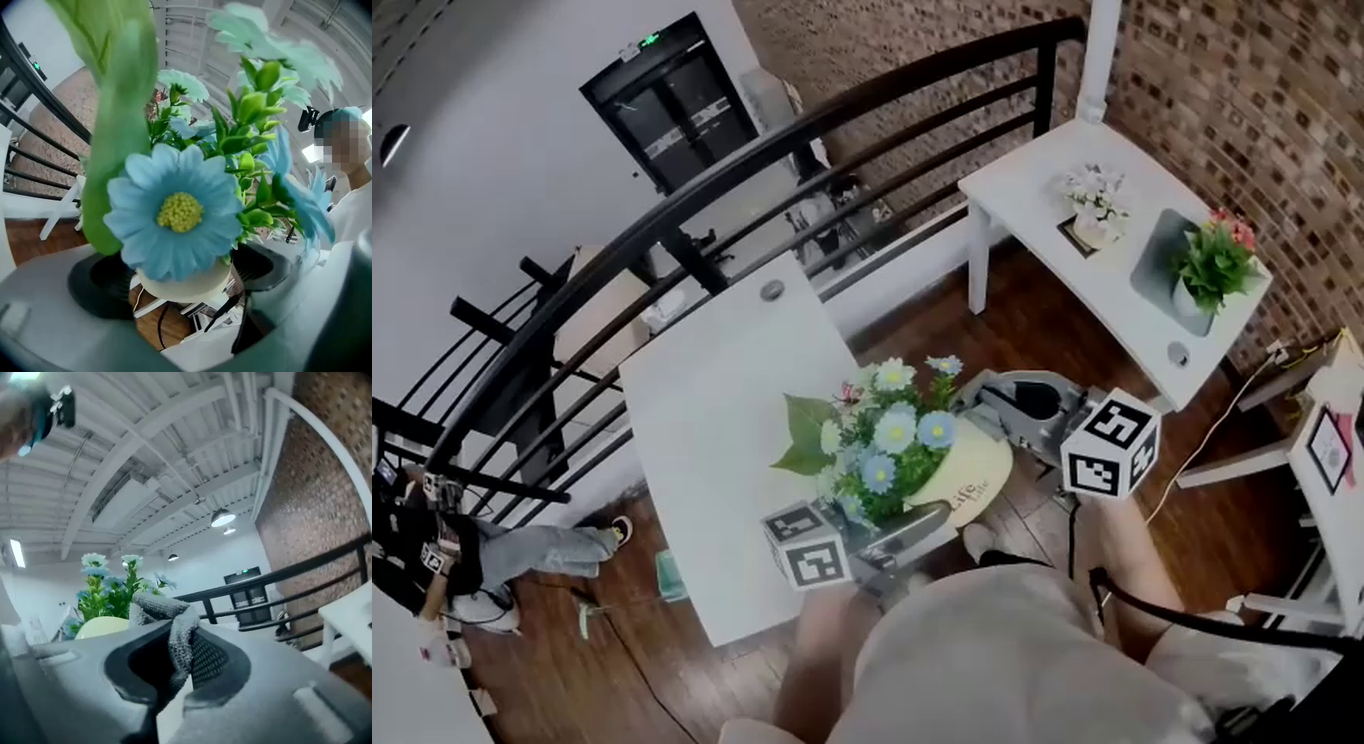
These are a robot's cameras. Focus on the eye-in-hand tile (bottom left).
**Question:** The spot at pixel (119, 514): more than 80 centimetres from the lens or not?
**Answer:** Yes.

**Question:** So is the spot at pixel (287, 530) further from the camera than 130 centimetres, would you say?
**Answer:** Yes.

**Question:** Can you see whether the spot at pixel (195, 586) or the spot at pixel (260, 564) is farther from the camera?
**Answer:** The spot at pixel (195, 586).

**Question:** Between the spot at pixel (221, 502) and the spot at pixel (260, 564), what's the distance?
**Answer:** 354 centimetres.

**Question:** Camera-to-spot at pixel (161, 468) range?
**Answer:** 165 centimetres.

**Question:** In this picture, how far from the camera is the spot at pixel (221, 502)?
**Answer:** 374 centimetres.

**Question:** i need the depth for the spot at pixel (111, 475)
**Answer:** 123 centimetres.

